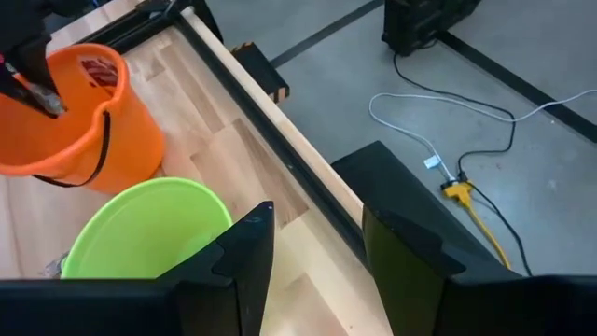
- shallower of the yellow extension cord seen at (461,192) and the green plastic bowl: The green plastic bowl.
